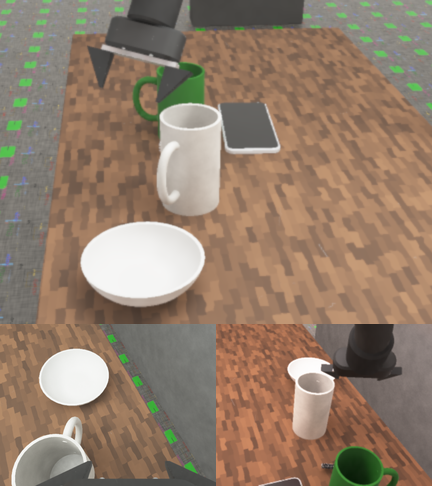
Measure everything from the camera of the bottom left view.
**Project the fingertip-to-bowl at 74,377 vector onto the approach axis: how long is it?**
7.7 inches.

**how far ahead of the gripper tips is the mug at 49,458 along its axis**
2.8 inches.

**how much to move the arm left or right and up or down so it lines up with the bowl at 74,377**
Left 4.2 inches; up 2.9 inches.

